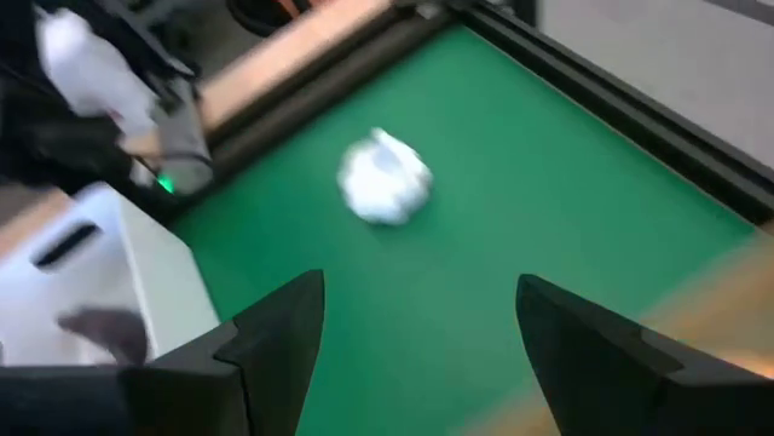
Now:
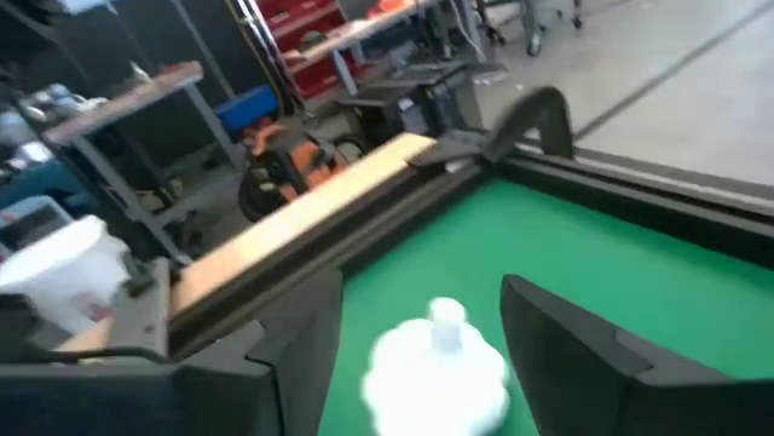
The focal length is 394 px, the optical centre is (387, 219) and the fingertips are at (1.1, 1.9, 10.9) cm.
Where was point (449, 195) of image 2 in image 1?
[420, 40]
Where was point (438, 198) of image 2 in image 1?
[414, 42]
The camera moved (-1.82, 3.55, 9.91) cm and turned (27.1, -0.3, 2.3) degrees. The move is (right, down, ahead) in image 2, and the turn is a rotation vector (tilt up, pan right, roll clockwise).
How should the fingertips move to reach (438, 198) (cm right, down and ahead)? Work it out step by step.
In image 1: (414, 42)
Lens distortion: small
With the camera's turn undone = (414, 42) rotated by (-27.1, 0.3, -2.3) degrees = (411, 238)
Parallax in y = 238 − 198 = 40 px
Pixels from centre = 238 − 219 = 19 px
Depth = (focal length × move down − pixels from centre × move ahead) / parallax = (394 × 3.55 − 19 × 9.91) / 40 = (1398.7 − 188.29) / 40 = 1210.41 / 40 = 30.3 cm
Right of the camera = (x − centre x) × depth / focal length = (438 − 387) × 30.3 / 394 = 3.9 cm
Down from the camera = (y − centre y) × depth / focal length = (198 − 219) × 30.3 / 394 = -1.6 cm
From the fingertips = (right, down, depth) − fingertips = (3.9, -1.6, 30.3) − (1.1, 1.9, 10.9) = (2.8, -3.5, 19.4) cm
Is that point where the fingertips would close? no
